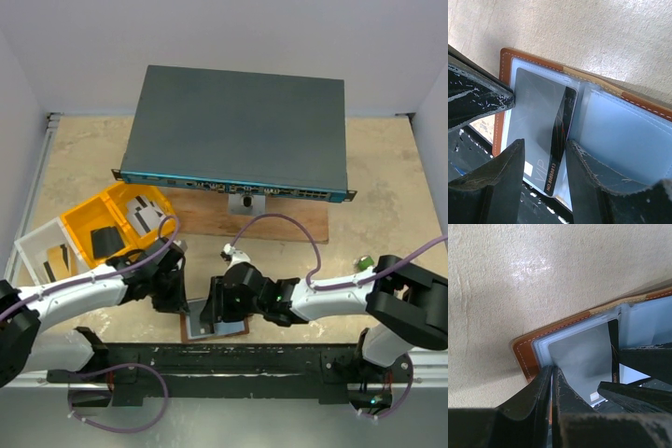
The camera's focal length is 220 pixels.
1. Tell me the along-axis distance from the gripper's tips to the grey credit card at x=541, y=109. I need it in centimetres. No need to be exact. Digits only.
2
2. Left or right of the claw is the card holder at x=650, y=134?
right
